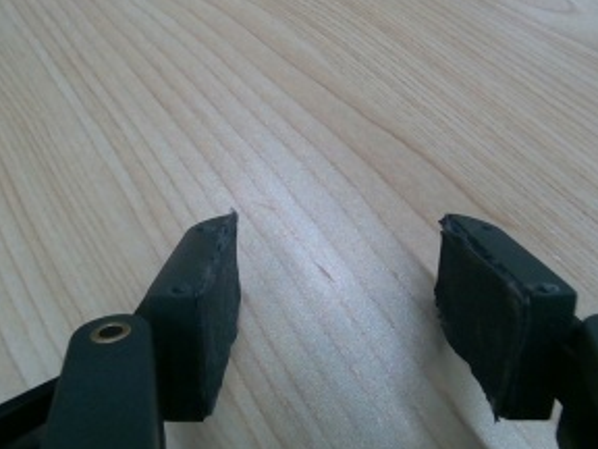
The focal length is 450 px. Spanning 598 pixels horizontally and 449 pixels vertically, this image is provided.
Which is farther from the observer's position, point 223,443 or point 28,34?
point 28,34

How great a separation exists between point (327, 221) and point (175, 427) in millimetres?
61

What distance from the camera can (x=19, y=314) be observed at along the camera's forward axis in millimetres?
109

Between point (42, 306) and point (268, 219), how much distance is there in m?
0.06

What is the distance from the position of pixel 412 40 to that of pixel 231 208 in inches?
3.63

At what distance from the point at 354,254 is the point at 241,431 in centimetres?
4.9

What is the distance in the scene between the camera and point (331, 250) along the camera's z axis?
117 millimetres

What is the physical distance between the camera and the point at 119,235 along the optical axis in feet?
0.39

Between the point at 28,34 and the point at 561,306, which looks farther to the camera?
the point at 28,34

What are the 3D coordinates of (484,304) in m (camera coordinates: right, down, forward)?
(0.031, 0.013, 0.075)

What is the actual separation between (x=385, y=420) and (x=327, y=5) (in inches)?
5.75

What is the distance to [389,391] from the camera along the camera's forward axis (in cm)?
9.9

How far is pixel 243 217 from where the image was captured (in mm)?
123

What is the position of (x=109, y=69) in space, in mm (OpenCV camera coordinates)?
(-65, -53, 154)

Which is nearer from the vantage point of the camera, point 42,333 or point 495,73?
point 42,333

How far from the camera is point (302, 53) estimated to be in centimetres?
15.7

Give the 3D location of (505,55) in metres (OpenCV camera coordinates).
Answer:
(0.072, -0.059, 0.155)

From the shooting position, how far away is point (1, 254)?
0.385 feet

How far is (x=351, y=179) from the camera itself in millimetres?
128

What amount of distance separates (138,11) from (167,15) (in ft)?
0.04

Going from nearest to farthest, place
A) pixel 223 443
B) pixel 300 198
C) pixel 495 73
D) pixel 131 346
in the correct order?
1. pixel 131 346
2. pixel 223 443
3. pixel 300 198
4. pixel 495 73

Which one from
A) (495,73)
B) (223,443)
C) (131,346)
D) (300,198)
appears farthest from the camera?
(495,73)

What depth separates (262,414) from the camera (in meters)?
0.10
